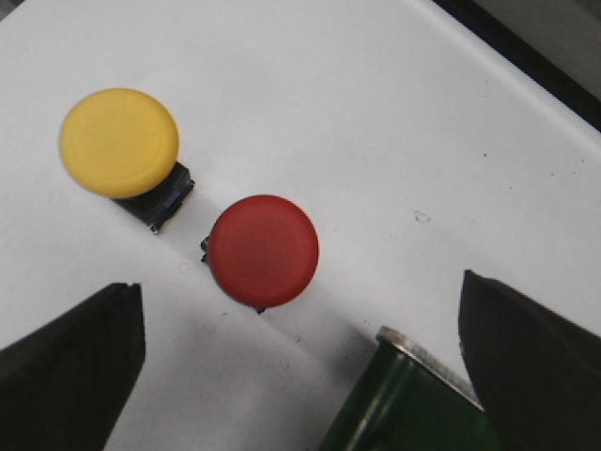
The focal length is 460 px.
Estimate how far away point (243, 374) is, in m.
0.217
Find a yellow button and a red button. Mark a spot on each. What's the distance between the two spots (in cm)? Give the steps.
Yellow button: at (119, 138), depth ≈ 15.6 cm
Red button: at (264, 246), depth ≈ 15.8 cm
Difference across the image ≈ 6.1 cm
Depth difference = 15.8 − 15.6 = 0.2 cm
Total distance = √(difference across the image² + depth difference²) = √(6.1² + 0.2²) = 6.1 cm
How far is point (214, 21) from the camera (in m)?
0.256
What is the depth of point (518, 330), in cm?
8.3
